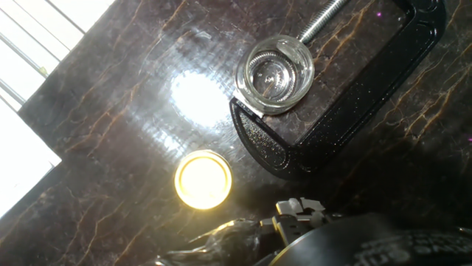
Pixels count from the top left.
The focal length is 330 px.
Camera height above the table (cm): 41.7
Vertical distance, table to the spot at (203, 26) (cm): 0.0
